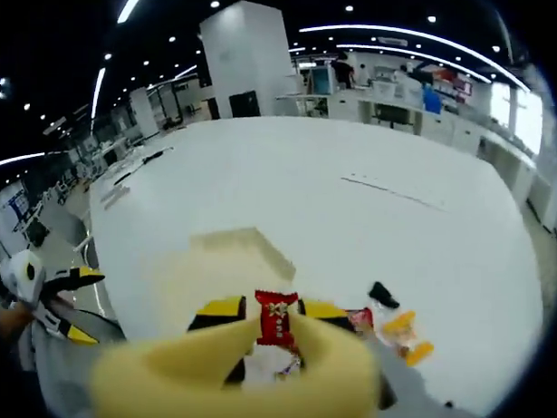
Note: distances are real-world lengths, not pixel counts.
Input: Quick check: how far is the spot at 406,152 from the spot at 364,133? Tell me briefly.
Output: Just about 9.0 inches.
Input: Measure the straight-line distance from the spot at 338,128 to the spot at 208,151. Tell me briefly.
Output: Estimated: 23.8 inches.
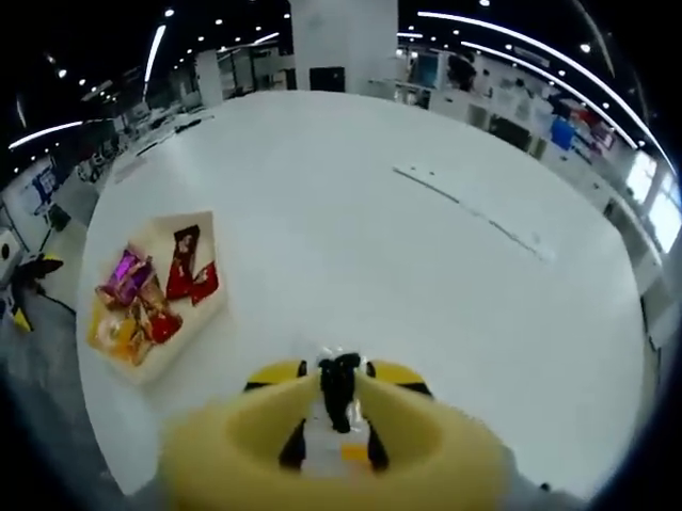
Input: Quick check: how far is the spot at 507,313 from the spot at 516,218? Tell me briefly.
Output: Just about 7.5 inches.
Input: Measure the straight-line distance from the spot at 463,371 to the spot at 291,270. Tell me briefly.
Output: Estimated: 7.1 inches.
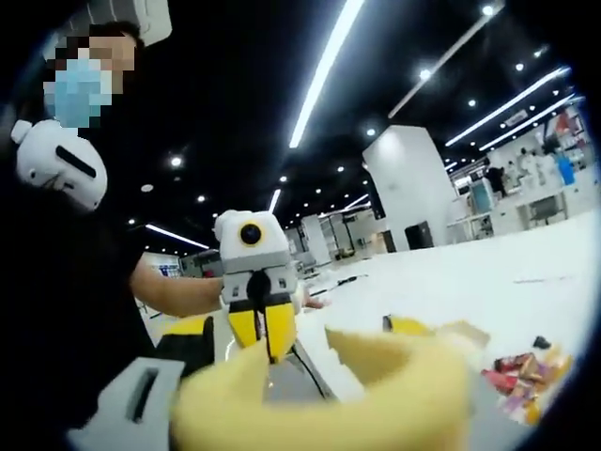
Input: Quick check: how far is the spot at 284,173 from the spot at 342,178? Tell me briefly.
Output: Just about 63.6 inches.
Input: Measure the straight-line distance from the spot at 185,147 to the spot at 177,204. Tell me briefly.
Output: Estimated: 66.2 inches.
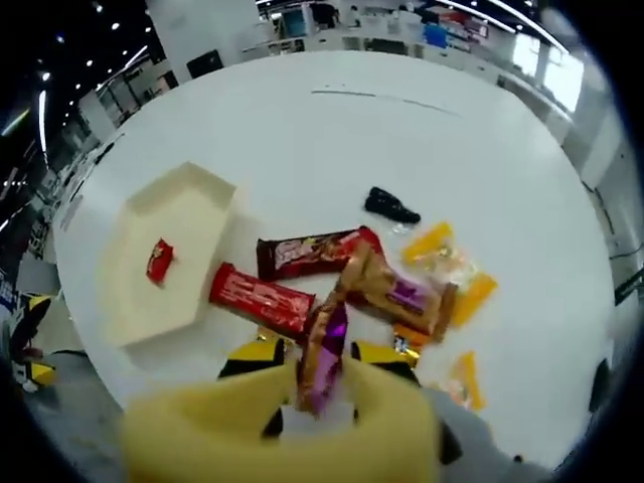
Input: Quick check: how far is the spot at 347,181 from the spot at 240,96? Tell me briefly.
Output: Just about 16.1 inches.
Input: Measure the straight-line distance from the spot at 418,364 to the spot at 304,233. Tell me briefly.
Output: Estimated: 5.4 inches.
